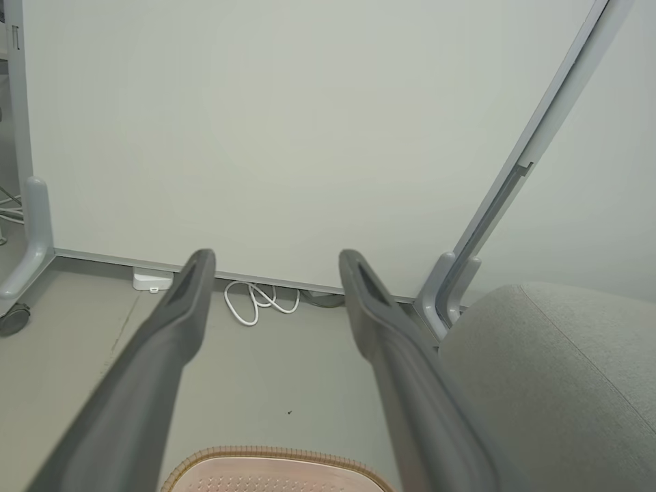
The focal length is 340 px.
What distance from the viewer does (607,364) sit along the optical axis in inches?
18.49

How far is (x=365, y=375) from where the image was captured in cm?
76.9

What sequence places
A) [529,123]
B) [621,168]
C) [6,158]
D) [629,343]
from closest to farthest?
[629,343]
[529,123]
[621,168]
[6,158]

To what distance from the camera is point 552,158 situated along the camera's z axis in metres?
0.780

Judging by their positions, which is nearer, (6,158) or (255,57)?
(255,57)

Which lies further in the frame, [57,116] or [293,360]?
[293,360]

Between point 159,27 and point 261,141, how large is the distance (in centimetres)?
25.1

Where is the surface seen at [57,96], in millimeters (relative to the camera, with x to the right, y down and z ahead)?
(-472, -264, 517)

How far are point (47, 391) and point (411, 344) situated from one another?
688mm

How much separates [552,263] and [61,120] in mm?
1199

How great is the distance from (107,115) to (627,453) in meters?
0.882

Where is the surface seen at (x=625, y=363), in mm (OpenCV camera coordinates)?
(386, 154, 466)

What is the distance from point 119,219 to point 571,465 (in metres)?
0.842

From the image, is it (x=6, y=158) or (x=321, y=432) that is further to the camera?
(x=6, y=158)

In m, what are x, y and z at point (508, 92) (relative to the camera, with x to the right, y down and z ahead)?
(0.354, -0.303, 0.681)

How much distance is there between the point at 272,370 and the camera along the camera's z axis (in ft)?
2.292

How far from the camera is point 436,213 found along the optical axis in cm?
81.0

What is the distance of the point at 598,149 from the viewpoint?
0.785m

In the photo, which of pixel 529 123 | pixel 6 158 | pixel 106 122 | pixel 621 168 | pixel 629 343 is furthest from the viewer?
pixel 6 158

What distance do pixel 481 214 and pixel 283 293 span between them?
533mm

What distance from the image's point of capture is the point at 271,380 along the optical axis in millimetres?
678

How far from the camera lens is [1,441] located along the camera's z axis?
1.396 feet

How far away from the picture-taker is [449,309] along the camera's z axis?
0.960 meters
